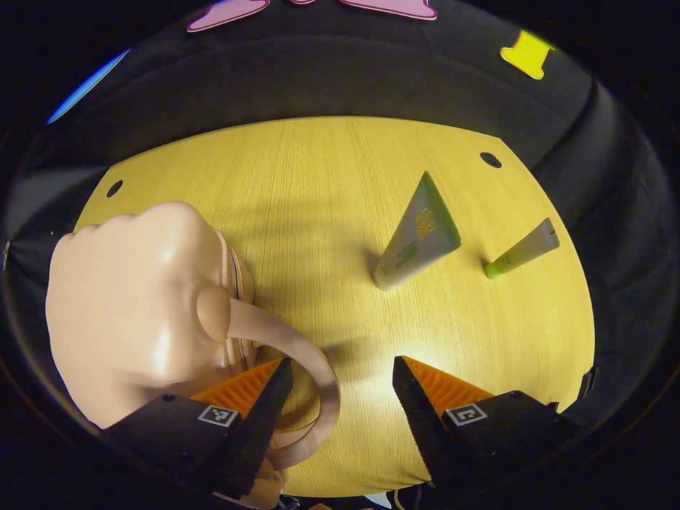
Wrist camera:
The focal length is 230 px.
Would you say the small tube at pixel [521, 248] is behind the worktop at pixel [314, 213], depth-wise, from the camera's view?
no

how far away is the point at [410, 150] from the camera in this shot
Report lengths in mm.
Somewhere near 348 mm.

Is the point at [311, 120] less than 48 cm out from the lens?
yes

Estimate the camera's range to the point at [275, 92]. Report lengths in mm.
Roughly 288 mm.

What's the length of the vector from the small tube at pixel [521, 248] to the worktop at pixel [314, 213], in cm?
Around 25.2 cm, point to point.

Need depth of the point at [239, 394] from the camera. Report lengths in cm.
I'd estimate 8.6 cm.

